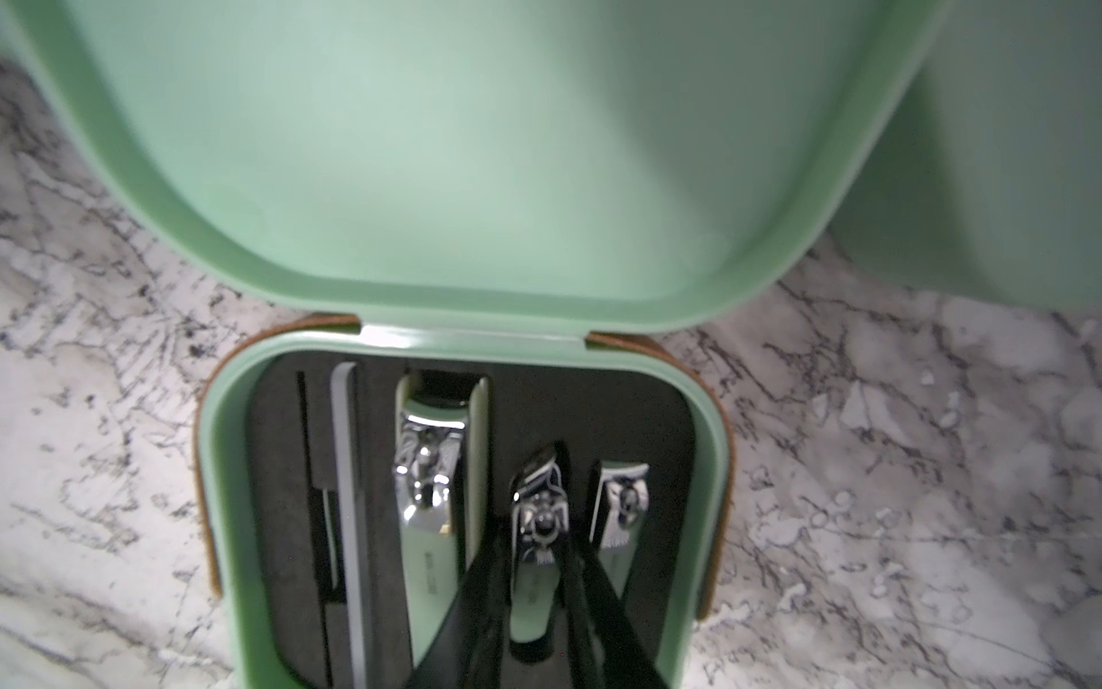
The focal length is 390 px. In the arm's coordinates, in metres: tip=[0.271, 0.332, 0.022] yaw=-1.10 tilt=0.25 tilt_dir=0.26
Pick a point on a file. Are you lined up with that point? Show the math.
File: at (349, 507)
Spot straight below the gripper: (538, 522)
Gap right in the image ≈ -0.044 m
Gap up in the image ≈ 0.016 m
Image right, in the arm's axes = (cos(yaw), sin(yaw)) = (cos(-1.10), sin(-1.10)) = (0.454, -0.891)
Image up, in the arm's axes = (-sin(yaw), cos(yaw)) = (0.891, 0.454)
Move = gap right * image right + gap up * image up = -0.044 * (0.454, -0.891) + 0.016 * (0.891, 0.454) = (-0.006, 0.046) m
Goal = tip + move = (0.271, 0.332) + (-0.006, 0.046) = (0.265, 0.378) m
Distance to move = sqrt((-0.006)^2 + 0.046^2) = 0.046 m
Lined up (within 0.02 m)? 0.046 >= 0.02, so no
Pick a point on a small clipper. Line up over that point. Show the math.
Small clipper: at (620, 513)
Spot straight below the gripper: (538, 522)
Gap right in the image ≈ 0.018 m
Gap up in the image ≈ 0.015 m
Image right, in the arm's axes = (cos(yaw), sin(yaw)) = (cos(-1.10), sin(-1.10)) = (0.454, -0.891)
Image up, in the arm's axes = (-sin(yaw), cos(yaw)) = (0.891, 0.454)
Move = gap right * image right + gap up * image up = 0.018 * (0.454, -0.891) + 0.015 * (0.891, 0.454) = (0.022, -0.009) m
Goal = tip + move = (0.271, 0.332) + (0.022, -0.009) = (0.293, 0.323) m
Distance to move = sqrt(0.022^2 + (-0.009)^2) = 0.024 m
Lined up to begin with (within 0.02 m)? 0.024 >= 0.02, so no
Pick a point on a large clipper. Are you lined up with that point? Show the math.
Large clipper: at (432, 507)
Spot straight below the gripper: (538, 522)
Gap right in the image ≈ -0.024 m
Gap up in the image ≈ 0.020 m
Image right, in the arm's axes = (cos(yaw), sin(yaw)) = (cos(-1.10), sin(-1.10)) = (0.454, -0.891)
Image up, in the arm's axes = (-sin(yaw), cos(yaw)) = (0.891, 0.454)
Move = gap right * image right + gap up * image up = -0.024 * (0.454, -0.891) + 0.020 * (0.891, 0.454) = (0.007, 0.030) m
Goal = tip + move = (0.271, 0.332) + (0.007, 0.030) = (0.278, 0.362) m
Distance to move = sqrt(0.007^2 + 0.030^2) = 0.031 m
Lined up (within 0.02 m)? 0.031 >= 0.02, so no
